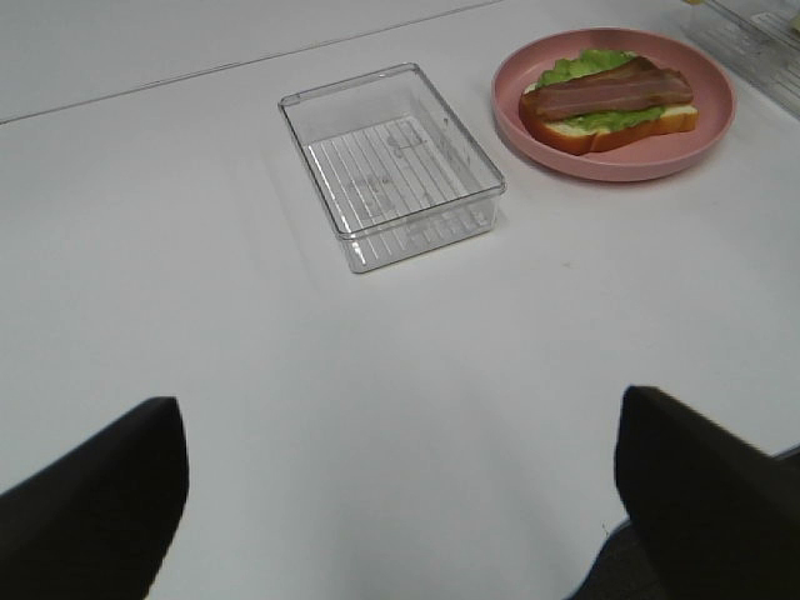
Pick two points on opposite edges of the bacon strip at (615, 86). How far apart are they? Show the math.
Physical span ≈ 14.2 cm
Edge pixels: (524, 100), (682, 77)
Span in the image = √((682 − 524)² + (100 − 77)²) = 160 px
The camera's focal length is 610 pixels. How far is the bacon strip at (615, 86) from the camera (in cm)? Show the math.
Depth = focal length × physical span / span in the image = 610 × 14.2 / 160 = 54.1 cm
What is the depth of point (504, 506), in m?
0.351
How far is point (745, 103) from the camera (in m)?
0.580
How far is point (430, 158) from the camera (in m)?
0.555
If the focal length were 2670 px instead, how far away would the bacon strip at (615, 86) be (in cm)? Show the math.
Depth = focal length × physical span / span in the image = 2670 × 14.2 / 160 = 237.0 cm
